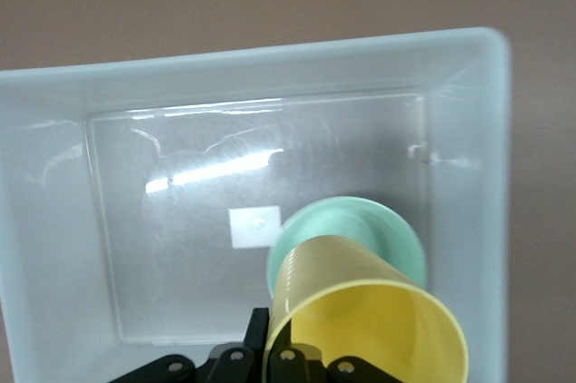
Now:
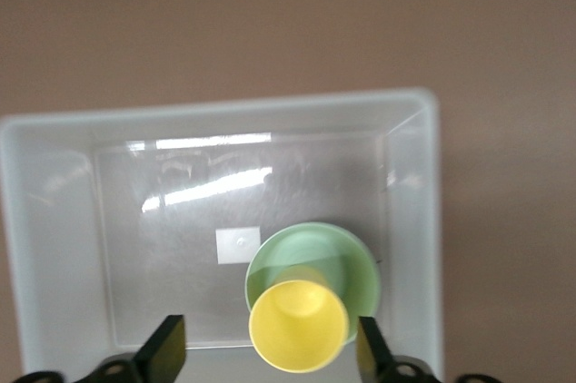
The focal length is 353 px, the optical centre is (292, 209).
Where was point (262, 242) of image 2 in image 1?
[282, 223]
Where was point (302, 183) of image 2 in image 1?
[329, 154]
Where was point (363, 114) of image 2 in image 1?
[408, 67]
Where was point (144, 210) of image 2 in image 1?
[148, 187]
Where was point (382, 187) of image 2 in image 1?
[424, 157]
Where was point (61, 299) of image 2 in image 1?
[55, 290]
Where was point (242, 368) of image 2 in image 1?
hidden
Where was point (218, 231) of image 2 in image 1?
[232, 211]
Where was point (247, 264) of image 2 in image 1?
[266, 248]
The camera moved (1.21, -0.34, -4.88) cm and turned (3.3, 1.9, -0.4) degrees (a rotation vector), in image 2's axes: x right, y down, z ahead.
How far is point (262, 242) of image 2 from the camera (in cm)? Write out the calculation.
In image 1: (282, 223)
Lens distortion: small
Corrected for the turn = (282, 223) rotated by (-3.3, -1.9, 0.4) degrees = (270, 243)
Disparity in x = 270 - 262 = 8 px, too small to triangulate
Depth by eye ≈ 36.4 cm
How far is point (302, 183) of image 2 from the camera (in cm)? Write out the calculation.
In image 1: (329, 154)
Lens distortion: small
Corrected for the turn = (329, 154) rotated by (-3.3, -1.9, 0.4) degrees = (317, 175)
Disparity in x = 317 - 302 = 15 px
Pixels from centre = 317 - 292 = 25 px
Depth = (focal length * move right - pixels from centre * move ahead) / disparity = (353 * 1.21 - 25 * (-4.88)) / 15 = (427.13 - (-122)) / 15 = 549.13 / 15 = 36.6 cm
